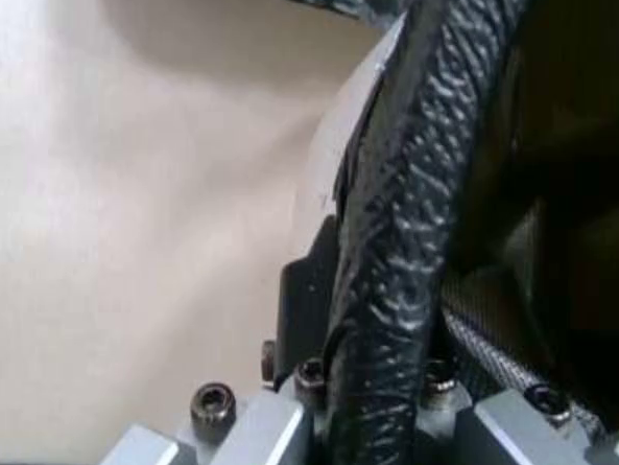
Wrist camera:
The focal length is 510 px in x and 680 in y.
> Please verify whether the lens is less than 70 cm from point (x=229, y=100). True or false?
True
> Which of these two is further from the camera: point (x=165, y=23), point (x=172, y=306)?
Point (x=172, y=306)
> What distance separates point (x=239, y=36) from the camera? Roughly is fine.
Approx. 35 cm
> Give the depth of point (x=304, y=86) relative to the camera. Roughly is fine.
Approx. 37 cm
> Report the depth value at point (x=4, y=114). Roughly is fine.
Approx. 33 cm
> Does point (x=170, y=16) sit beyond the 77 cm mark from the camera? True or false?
False
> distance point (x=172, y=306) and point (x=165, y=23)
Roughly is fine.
Approx. 17 cm
